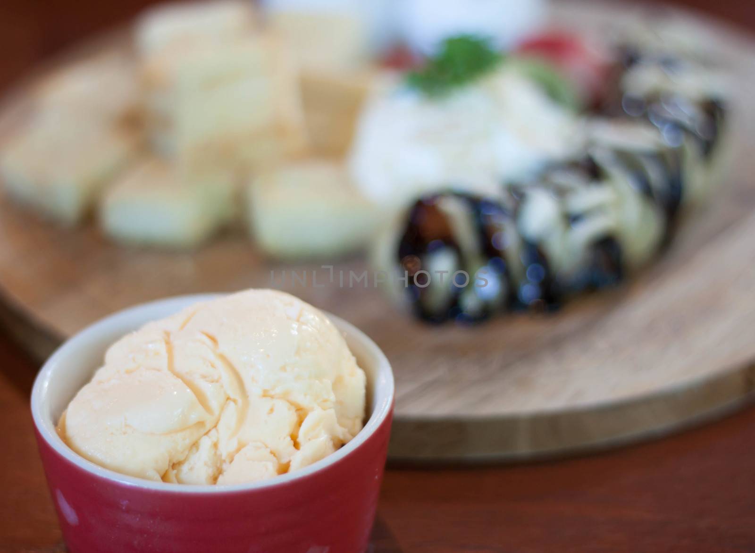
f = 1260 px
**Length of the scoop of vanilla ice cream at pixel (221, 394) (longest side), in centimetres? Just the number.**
5.9

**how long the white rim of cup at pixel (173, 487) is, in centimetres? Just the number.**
6.9

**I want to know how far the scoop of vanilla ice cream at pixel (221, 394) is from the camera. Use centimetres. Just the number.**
24.1

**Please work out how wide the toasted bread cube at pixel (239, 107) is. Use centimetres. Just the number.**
4.1

